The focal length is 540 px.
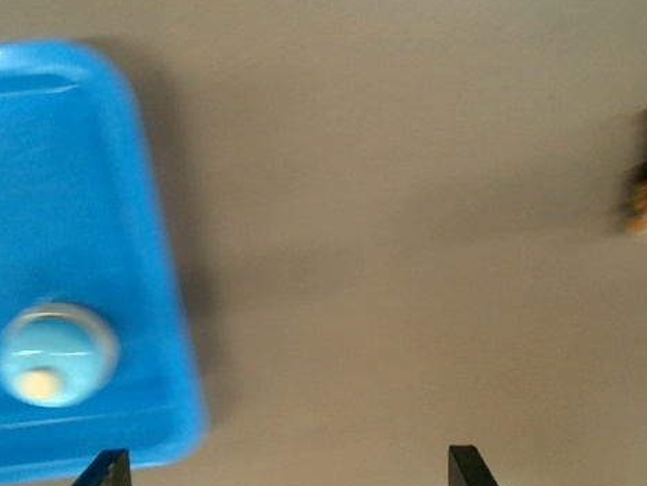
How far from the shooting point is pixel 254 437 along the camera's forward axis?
389 mm

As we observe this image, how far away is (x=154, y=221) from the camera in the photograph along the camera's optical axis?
0.29m

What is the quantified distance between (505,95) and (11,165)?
0.28 metres

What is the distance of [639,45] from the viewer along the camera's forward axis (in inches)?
12.10

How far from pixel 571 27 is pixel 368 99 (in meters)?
0.12

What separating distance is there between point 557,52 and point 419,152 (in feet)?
0.31

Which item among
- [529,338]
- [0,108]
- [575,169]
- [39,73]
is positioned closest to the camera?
[39,73]

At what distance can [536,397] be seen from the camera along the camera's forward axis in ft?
1.30

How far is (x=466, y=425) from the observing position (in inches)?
15.74

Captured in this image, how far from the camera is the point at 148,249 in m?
0.30

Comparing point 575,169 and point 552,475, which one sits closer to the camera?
point 575,169

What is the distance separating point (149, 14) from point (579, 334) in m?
0.34

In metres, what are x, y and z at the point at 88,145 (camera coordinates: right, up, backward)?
(-0.131, 0.054, -0.301)

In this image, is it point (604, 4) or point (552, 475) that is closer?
point (604, 4)

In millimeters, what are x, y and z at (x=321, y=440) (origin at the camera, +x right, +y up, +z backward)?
(-2, -146, -395)

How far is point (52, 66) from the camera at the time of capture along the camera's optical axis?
0.852 feet

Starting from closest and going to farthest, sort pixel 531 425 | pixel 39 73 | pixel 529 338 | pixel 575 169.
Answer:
pixel 39 73, pixel 575 169, pixel 529 338, pixel 531 425

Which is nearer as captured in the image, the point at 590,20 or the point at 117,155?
the point at 117,155

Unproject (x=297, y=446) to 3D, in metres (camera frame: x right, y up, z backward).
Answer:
(-0.019, -0.151, -0.395)

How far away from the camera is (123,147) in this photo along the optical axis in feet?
0.91

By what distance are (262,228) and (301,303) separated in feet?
0.19

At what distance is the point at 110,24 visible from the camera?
283 mm

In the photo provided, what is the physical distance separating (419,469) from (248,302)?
0.641 feet
